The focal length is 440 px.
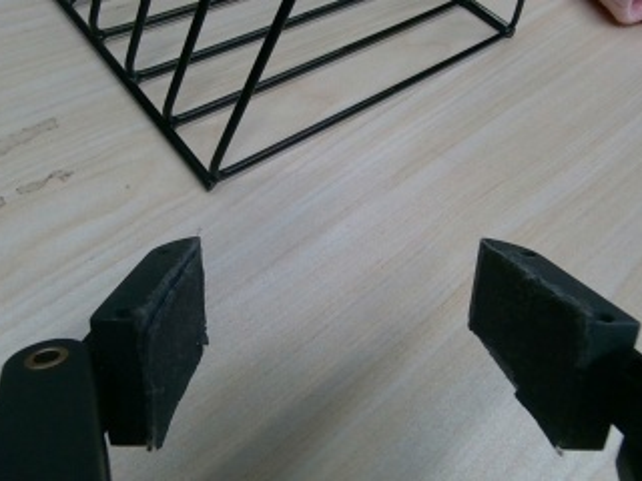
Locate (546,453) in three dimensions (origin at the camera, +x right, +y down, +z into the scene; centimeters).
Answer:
(6.7, 6.4, 13.3)

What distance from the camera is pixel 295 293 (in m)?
0.146

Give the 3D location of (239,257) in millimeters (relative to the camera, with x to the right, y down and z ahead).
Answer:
(-28, 6, 149)

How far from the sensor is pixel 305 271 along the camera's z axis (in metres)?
0.151

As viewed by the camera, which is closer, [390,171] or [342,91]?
[390,171]

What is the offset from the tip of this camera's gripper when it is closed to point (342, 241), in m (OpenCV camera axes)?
(0.003, -0.006, 0.046)

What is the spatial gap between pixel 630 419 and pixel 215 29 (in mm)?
215

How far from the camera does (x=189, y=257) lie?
0.085 metres

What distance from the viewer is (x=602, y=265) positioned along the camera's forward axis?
173 mm

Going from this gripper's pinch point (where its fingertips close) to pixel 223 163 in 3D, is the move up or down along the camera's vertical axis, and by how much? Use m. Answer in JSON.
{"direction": "up", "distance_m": 0.037}

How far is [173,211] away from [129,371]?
0.318ft

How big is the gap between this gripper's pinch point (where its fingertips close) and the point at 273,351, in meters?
0.041

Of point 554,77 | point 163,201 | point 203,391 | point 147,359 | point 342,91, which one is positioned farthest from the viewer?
point 554,77

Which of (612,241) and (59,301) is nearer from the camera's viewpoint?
(59,301)

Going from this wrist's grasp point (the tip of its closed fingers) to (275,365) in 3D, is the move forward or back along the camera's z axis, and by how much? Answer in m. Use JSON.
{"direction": "forward", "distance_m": 0.020}

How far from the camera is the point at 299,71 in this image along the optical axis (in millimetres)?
202

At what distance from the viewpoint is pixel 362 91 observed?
0.665 feet

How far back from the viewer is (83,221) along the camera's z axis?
0.146 m

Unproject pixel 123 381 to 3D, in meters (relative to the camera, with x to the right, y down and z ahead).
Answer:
(-0.031, 0.022, 0.066)

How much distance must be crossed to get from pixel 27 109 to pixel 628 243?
248 millimetres

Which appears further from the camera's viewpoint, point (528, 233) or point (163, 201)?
point (528, 233)

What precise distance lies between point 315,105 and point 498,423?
14.2 centimetres

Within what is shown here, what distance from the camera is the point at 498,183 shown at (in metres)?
0.186

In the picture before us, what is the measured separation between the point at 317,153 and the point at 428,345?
0.284ft

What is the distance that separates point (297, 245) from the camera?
0.156 m

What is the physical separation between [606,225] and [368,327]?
11.5 cm

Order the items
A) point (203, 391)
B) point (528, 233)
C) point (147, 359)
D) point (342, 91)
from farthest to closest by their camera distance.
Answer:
point (342, 91), point (528, 233), point (203, 391), point (147, 359)
